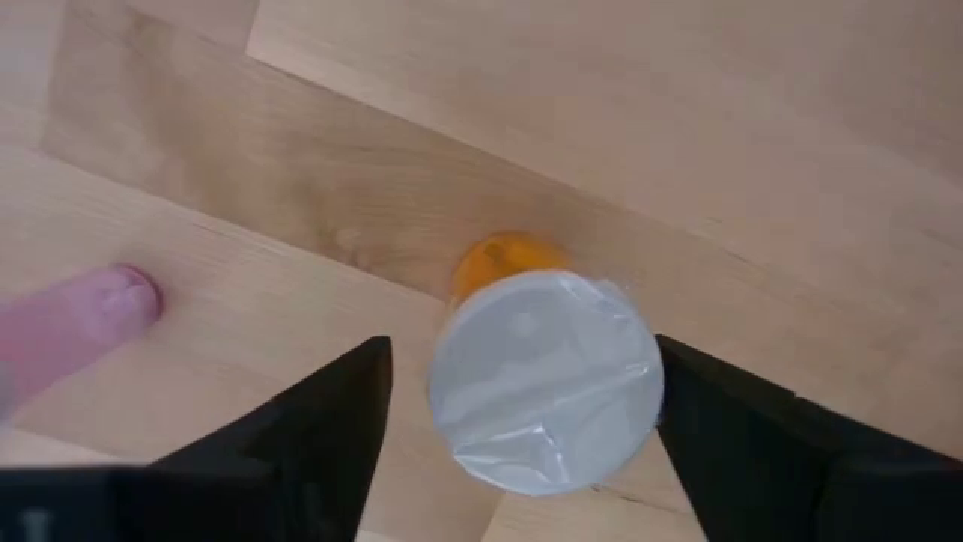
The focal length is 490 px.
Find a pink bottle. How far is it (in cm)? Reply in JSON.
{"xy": [68, 324], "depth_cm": 11.7}
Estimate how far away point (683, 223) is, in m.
0.15
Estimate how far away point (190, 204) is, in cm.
14.5
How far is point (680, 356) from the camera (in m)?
0.09
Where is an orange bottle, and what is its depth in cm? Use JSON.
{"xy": [545, 377], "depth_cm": 9.0}
